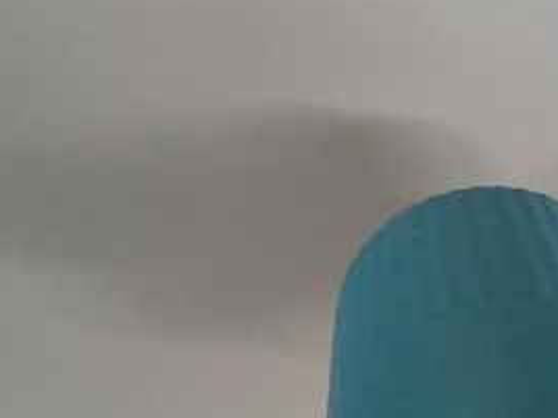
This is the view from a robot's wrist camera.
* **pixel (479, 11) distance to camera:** 10.4 in
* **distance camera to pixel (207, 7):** 10.9 in
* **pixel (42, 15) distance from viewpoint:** 11.2 in
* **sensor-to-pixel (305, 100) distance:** 11.2 in
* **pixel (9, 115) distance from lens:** 11.8 in
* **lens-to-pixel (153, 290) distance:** 12.6 in
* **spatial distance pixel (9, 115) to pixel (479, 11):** 6.7 in
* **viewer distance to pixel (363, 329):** 6.1 in
